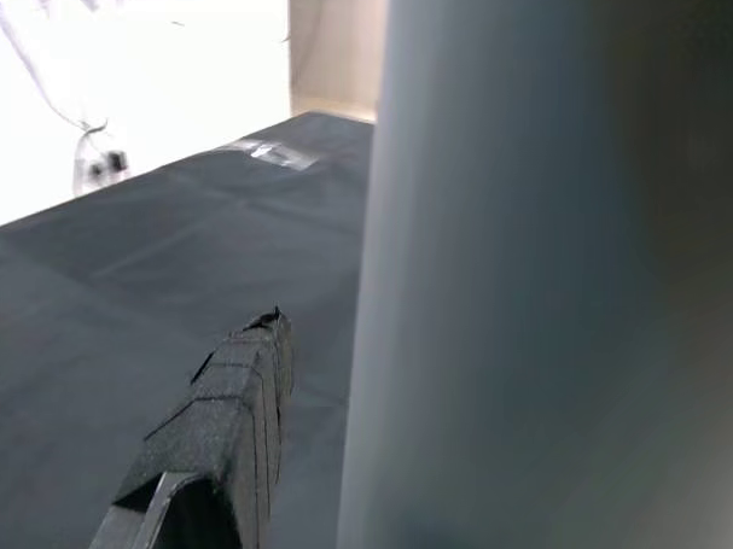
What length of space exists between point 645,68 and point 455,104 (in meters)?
0.017

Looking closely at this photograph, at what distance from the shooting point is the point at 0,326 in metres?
0.319

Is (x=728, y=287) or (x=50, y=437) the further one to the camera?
(x=50, y=437)

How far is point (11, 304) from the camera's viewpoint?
338 mm

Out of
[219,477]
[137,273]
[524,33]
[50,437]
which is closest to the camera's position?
[524,33]

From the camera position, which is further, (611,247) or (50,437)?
(50,437)

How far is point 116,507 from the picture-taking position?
2.36 inches

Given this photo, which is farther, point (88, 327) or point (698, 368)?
point (88, 327)

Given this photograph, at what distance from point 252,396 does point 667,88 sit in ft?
0.210

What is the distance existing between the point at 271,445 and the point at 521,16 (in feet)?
0.230

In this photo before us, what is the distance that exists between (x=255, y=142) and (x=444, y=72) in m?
0.607

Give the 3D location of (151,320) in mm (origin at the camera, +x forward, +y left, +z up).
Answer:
(340, 151, -32)

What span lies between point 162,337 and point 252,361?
27.5cm

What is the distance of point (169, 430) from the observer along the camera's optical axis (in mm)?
67

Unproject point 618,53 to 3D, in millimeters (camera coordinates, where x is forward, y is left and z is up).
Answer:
(38, -20, 17)

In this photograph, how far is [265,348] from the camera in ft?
0.283

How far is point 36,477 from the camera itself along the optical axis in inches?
9.39

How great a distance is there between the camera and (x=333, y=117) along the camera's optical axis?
76.0 centimetres

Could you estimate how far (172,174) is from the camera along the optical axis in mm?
533

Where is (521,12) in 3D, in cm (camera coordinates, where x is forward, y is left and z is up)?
(4.1, -1.3, 2.2)

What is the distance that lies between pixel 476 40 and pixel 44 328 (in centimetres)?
35.3

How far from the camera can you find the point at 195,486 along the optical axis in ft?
0.199

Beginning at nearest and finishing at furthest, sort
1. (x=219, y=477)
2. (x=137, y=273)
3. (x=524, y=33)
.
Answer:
(x=524, y=33)
(x=219, y=477)
(x=137, y=273)
